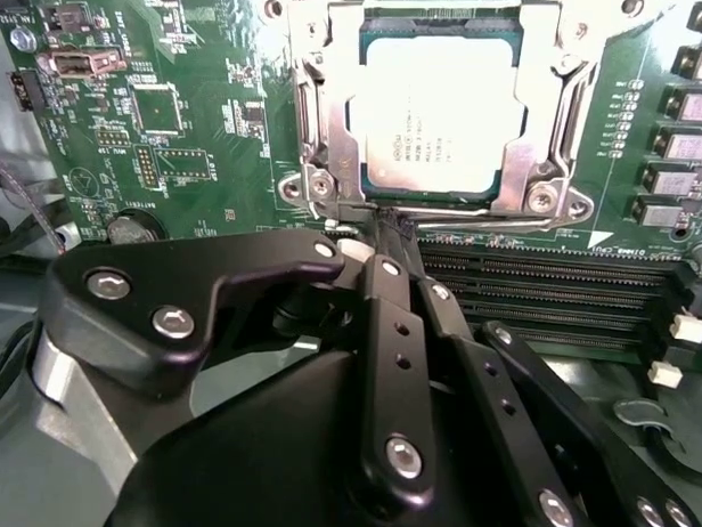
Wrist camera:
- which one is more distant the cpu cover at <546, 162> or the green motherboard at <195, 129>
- The green motherboard.
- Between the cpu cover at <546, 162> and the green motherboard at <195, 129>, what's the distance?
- 4.5 inches.
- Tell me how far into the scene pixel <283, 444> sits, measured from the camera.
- 2.6 inches.
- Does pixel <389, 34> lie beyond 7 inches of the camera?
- No.
